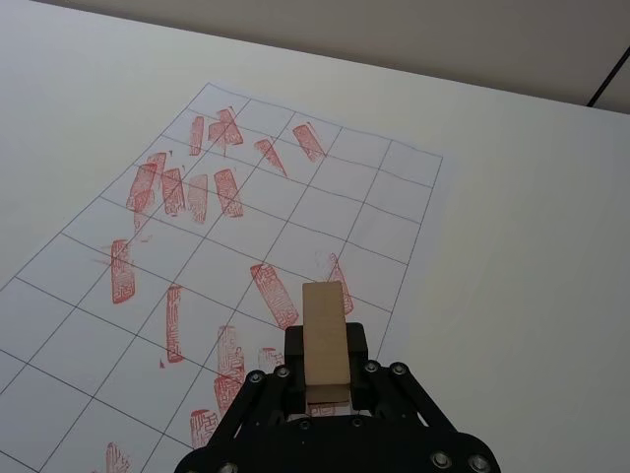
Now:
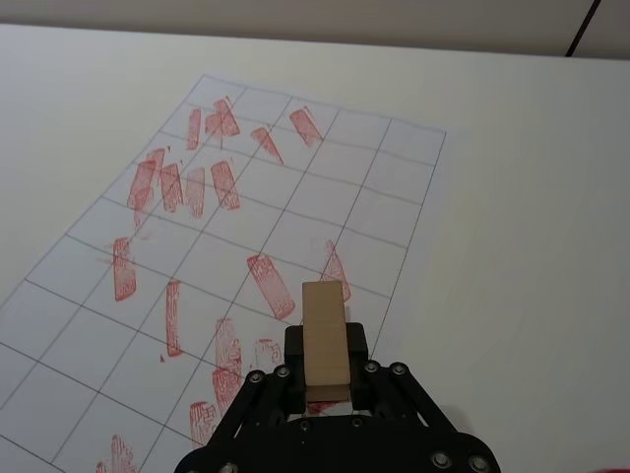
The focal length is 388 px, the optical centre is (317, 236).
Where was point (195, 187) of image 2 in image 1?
[198, 193]
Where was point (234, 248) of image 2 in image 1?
[238, 256]
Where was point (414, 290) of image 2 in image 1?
[413, 304]
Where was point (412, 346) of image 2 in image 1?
[411, 358]
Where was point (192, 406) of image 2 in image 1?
[193, 414]
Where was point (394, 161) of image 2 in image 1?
[393, 180]
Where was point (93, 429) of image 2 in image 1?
[86, 436]
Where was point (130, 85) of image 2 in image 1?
[131, 86]
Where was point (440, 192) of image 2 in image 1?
[437, 213]
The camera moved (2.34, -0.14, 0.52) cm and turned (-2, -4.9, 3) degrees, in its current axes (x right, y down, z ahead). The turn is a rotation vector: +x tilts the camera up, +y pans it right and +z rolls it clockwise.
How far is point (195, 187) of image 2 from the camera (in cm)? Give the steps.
Match in image 1: (198, 193)
Lens distortion: small
With the camera's turn undone = (198, 193) rotated by (2, 4.9, -3) degrees = (231, 186)
Shift in x = 231 - 195 = 36 px
Pixels from centre = 231 - 317 = -86 px
Depth = (focal length * move right - pixels from centre * move ahead) / shift = (388 * 2.34 - (-86) * 0.52) / 36 = (907.92 - (-44.72)) / 36 = 952.64 / 36 = 26.5 cm
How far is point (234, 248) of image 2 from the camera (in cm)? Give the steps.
Match in image 1: (238, 256)
Lens distortion: small
With the camera's turn undone = (238, 256) rotated by (2, 4.9, -3) degrees = (273, 245)
Shift in x = 273 - 234 = 39 px
Pixels from centre = 273 - 317 = -44 px
Depth = (focal length * move right - pixels from centre * move ahead) / shift = (388 * 2.34 - (-44) * 0.52) / 39 = (907.92 - (-22.88)) / 39 = 930.8 / 39 = 23.9 cm
